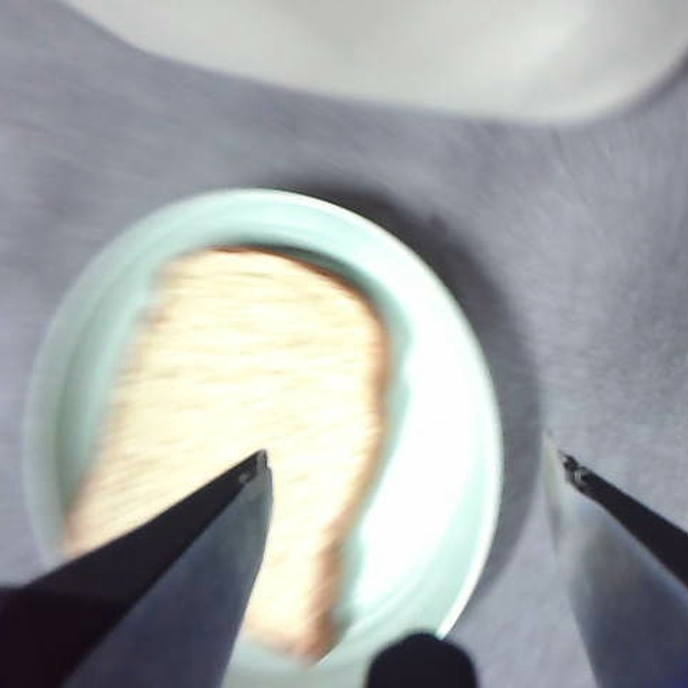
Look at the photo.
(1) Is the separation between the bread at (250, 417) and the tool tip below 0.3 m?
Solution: Yes.
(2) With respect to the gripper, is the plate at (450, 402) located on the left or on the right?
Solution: I'm going with right.
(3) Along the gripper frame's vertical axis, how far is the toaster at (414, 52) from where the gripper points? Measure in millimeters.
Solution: Move the gripper 83 mm up.
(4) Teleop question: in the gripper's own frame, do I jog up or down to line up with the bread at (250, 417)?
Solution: It's down in the gripper's frame.
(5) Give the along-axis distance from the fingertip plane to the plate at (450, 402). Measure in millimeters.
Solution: Approx. 102 mm.
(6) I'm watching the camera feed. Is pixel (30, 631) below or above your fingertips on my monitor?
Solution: In the picture, pixel (30, 631) is below the fingertips.
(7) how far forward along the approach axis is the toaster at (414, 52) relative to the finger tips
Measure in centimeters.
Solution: Approx. 9.6 cm.
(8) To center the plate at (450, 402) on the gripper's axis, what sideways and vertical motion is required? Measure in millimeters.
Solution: It's 15 mm right and 36 mm down.
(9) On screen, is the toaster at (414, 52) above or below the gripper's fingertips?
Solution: The toaster at (414, 52) appears above the gripper's fingertips in the picture.
